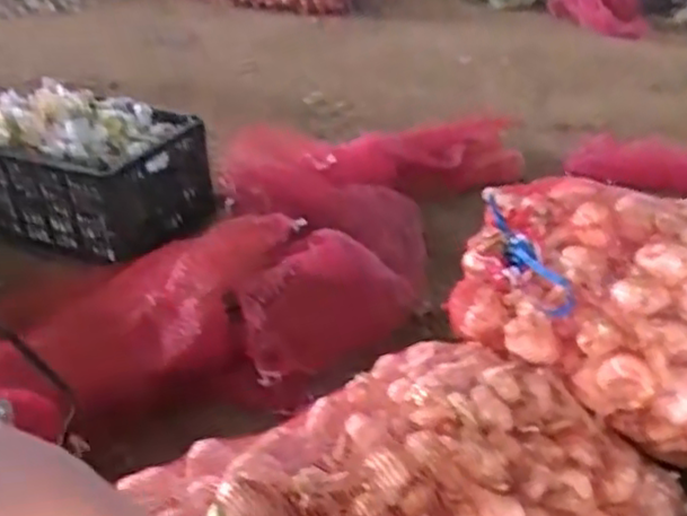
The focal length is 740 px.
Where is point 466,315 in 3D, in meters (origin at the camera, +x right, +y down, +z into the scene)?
(0.152, 0.071, 0.898)

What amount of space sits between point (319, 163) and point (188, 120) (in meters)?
0.28

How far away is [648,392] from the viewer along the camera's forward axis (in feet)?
2.39

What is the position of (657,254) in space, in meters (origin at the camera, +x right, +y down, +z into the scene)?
(0.328, -0.004, 0.748)

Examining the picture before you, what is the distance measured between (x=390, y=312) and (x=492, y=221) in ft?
1.17

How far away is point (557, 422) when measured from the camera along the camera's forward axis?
714 millimetres

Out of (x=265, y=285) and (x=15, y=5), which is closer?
(x=265, y=285)

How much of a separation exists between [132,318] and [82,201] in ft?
0.94

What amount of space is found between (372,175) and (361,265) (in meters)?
0.48

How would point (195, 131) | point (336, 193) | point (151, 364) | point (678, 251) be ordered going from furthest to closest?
point (336, 193) > point (195, 131) > point (151, 364) > point (678, 251)

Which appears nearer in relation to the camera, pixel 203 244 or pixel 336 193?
pixel 203 244

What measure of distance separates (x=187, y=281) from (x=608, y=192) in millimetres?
613

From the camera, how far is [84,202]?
127.2 cm

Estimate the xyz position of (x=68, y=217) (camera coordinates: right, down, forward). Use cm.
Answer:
(-47.6, -7.0, 131.6)

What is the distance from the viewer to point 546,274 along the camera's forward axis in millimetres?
832

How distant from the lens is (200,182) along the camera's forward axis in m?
1.48

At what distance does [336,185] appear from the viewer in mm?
1552

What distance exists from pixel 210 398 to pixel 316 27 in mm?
1723

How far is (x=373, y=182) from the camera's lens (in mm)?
1586

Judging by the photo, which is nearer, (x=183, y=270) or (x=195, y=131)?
(x=183, y=270)

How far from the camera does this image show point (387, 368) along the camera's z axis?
85.6 cm

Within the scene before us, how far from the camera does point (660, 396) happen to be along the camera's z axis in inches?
28.90

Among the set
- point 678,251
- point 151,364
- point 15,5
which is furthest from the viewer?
point 15,5
